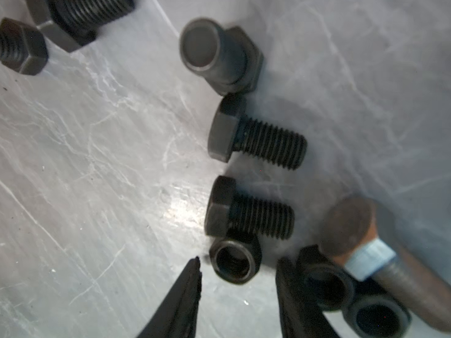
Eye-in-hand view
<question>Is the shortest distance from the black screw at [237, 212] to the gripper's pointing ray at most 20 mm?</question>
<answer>Nope</answer>
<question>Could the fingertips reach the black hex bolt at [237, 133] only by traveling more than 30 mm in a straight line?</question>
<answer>Yep</answer>
